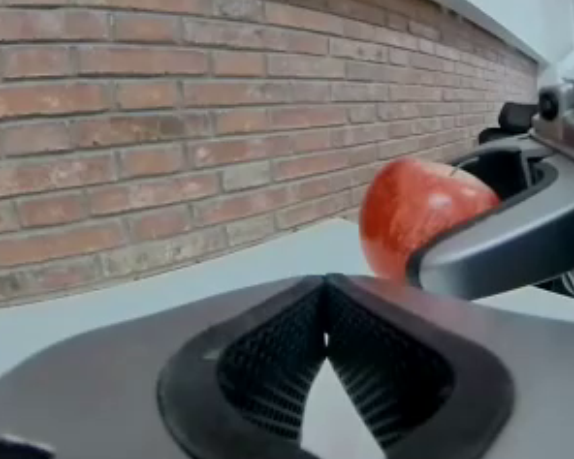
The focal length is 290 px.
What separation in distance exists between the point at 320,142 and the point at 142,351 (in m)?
0.660

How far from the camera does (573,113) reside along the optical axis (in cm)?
10.1

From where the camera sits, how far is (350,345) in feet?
0.340

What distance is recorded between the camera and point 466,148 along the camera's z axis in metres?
1.167

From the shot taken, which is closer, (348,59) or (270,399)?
(270,399)

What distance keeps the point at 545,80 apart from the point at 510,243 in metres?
3.186

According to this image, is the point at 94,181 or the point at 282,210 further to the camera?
the point at 282,210

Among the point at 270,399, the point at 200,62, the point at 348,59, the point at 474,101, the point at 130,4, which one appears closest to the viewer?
the point at 270,399

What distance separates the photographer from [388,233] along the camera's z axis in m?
0.123

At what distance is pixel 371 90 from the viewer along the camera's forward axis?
0.721 metres

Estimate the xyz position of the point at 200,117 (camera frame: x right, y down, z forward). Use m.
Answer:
(-0.165, -0.201, 0.510)

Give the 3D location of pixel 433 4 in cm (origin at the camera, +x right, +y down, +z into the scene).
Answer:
(52.8, -79.7, 76.3)

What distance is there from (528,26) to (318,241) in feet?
6.248

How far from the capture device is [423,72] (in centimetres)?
83.7

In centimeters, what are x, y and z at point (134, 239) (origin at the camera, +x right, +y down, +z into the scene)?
(-27.3, 2.7, 52.0)

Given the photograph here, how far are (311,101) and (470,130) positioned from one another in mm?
982

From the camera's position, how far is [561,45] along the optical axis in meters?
1.675

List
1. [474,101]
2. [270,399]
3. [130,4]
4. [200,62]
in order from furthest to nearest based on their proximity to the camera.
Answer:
[474,101] > [200,62] > [130,4] > [270,399]

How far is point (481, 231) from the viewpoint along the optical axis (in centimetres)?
9.4

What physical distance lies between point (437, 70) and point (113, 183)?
1076 mm

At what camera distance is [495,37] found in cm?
114.0

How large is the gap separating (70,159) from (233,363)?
495mm

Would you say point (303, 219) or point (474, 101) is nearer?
point (303, 219)
